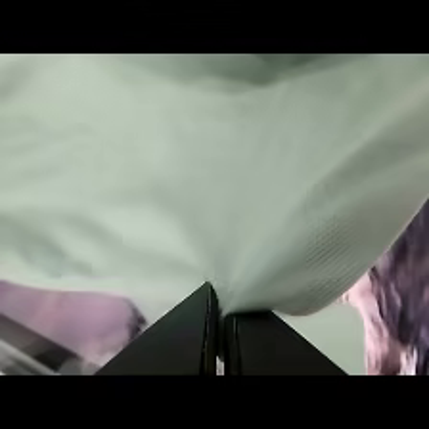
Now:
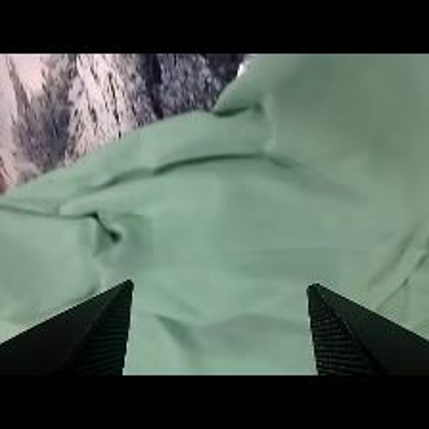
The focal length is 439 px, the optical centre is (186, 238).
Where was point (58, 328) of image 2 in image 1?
on the gripper
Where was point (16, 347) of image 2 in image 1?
on the gripper
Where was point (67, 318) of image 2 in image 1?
on the gripper
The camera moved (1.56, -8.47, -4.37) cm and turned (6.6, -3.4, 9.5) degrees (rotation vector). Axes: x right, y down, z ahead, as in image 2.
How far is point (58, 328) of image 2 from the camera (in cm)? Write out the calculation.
Same point in image 1: it moves with the camera, so can't triangulate
Depth by eye ≈ 12.9 cm
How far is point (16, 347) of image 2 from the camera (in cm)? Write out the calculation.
Same point in image 1: it moves with the camera, so can't triangulate
Depth by eye ≈ 11.6 cm
